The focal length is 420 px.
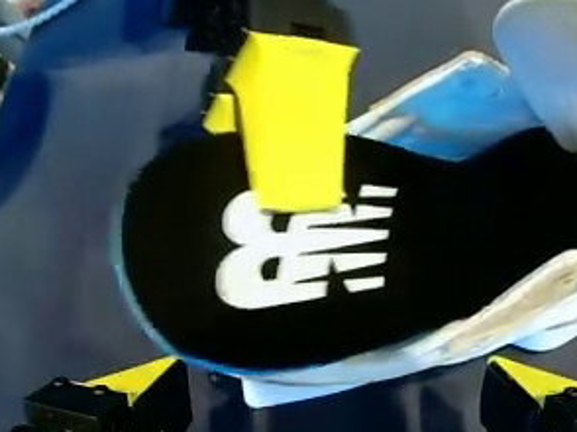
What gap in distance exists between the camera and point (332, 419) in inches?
7.32

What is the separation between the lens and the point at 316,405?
0.622 feet

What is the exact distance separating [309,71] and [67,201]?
228mm

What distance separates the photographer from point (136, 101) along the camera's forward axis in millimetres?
278

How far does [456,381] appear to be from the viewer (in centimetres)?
18.4

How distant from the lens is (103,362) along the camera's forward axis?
0.689 feet

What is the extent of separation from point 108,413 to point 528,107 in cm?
14.7

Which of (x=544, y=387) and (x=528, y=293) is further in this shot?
(x=528, y=293)

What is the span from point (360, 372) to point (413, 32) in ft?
0.82

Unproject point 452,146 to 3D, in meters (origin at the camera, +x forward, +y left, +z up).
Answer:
(0.146, -0.061, 0.027)

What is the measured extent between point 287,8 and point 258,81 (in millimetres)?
19

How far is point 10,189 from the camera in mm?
265

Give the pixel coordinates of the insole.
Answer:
[369,250]

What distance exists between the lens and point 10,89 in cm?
31.0

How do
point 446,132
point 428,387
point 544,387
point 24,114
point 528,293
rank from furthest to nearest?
point 24,114 > point 428,387 > point 446,132 > point 528,293 > point 544,387

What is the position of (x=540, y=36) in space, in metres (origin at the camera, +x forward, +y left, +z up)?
(0.086, -0.065, 0.048)

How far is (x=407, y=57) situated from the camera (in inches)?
10.41

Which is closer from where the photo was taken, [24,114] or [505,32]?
[505,32]
